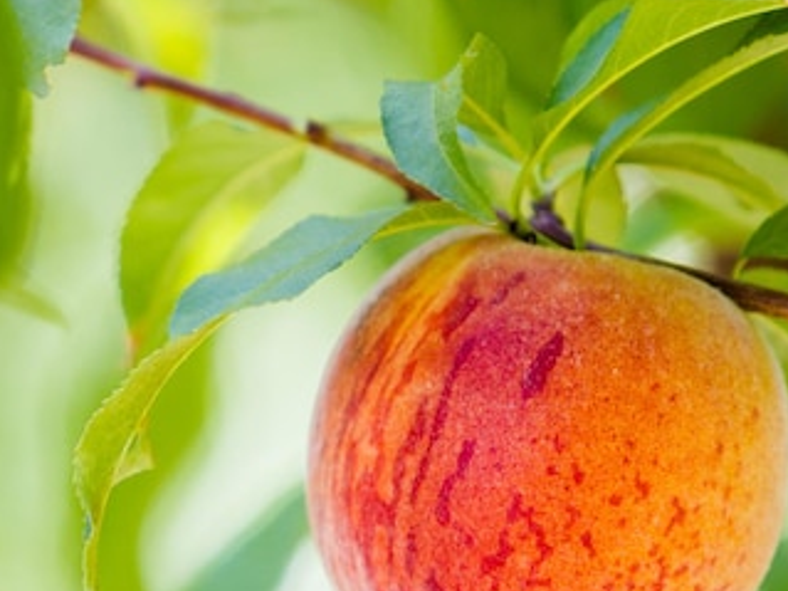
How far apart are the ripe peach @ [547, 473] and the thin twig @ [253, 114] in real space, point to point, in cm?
~11.5 cm
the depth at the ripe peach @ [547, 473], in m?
~0.442 m
